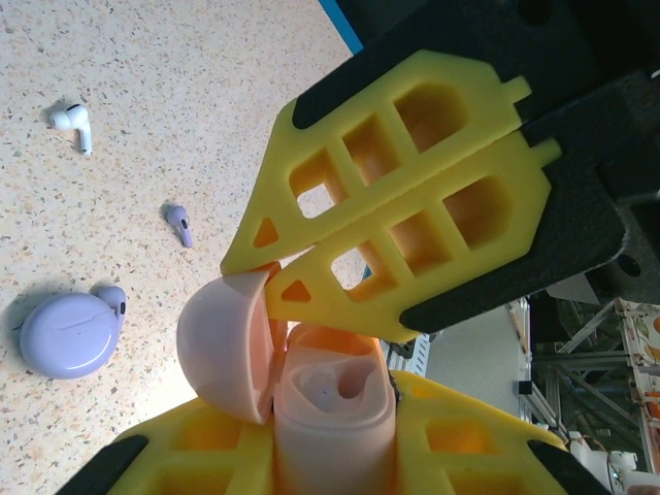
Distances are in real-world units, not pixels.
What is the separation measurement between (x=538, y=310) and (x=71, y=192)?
12.279ft

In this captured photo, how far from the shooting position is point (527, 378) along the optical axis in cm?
90.2

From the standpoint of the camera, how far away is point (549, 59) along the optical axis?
0.205 feet

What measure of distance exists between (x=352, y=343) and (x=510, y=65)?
0.057 metres

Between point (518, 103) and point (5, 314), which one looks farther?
point (5, 314)

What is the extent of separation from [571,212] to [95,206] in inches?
11.21

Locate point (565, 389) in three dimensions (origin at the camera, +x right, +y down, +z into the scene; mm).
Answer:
(1866, 1127, 3146)

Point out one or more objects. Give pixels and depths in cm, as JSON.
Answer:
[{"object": "pink case", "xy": [335, 397], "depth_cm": 6.8}, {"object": "white bud", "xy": [72, 122], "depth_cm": 26.0}, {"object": "purple bud", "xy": [111, 301], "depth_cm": 25.3}, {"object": "lid", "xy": [222, 345], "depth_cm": 6.4}, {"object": "purple case", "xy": [67, 335], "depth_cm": 22.2}]

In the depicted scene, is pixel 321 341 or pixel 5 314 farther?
pixel 5 314

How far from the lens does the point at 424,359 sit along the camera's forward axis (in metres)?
0.558

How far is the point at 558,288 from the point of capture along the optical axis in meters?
0.117

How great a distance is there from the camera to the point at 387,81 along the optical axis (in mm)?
68

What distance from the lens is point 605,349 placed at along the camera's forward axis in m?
3.285

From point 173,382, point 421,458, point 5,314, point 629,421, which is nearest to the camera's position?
point 421,458

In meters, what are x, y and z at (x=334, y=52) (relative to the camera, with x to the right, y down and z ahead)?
(0.007, -0.271, 0.556)

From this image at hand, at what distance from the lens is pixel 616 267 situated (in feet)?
0.317

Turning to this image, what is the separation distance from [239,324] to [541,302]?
12.562ft

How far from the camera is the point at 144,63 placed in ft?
1.056
